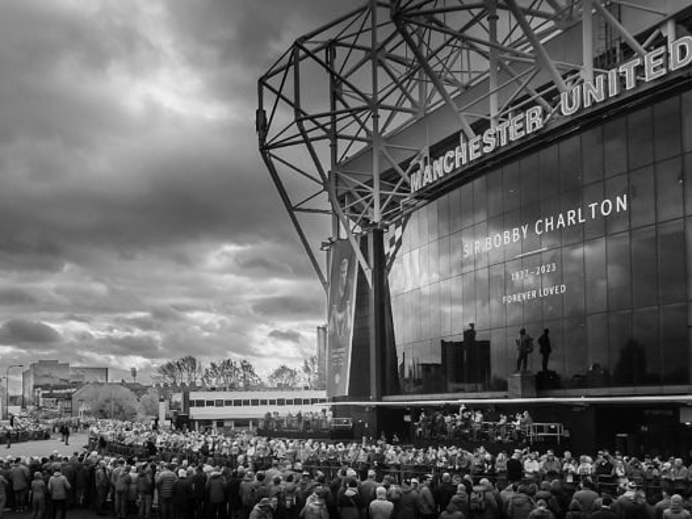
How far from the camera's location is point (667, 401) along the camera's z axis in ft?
125

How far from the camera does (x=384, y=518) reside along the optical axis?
2178 cm

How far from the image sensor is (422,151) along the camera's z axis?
73558 millimetres

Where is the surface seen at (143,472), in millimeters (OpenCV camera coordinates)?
(-6150, 6570, 33127)

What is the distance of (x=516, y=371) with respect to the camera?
4949 centimetres

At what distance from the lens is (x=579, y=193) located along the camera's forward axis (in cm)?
4485

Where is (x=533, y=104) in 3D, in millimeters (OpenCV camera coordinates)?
(11154, -9223, 58235)

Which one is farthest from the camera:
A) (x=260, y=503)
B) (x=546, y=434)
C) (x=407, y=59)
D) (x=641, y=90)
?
(x=407, y=59)

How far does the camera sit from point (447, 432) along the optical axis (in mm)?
55817

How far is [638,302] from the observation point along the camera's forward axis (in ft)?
132

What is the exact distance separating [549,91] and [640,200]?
60.6 feet

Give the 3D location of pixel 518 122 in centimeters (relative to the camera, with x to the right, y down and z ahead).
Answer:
(854, -679, 4881)

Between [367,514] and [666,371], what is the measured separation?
19.4 metres

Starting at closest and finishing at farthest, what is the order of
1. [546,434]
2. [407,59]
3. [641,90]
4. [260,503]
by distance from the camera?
1. [260,503]
2. [641,90]
3. [546,434]
4. [407,59]

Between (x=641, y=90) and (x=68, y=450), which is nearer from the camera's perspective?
(x=641, y=90)

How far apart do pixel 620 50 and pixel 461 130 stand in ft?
51.1

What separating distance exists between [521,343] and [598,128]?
1153 centimetres

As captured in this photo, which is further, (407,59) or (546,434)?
(407,59)

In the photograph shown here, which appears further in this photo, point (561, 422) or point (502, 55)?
point (502, 55)

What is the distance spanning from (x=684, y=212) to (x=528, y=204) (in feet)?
40.9

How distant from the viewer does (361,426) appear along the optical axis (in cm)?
7012

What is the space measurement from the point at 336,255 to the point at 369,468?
44559 millimetres

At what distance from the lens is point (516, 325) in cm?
5003
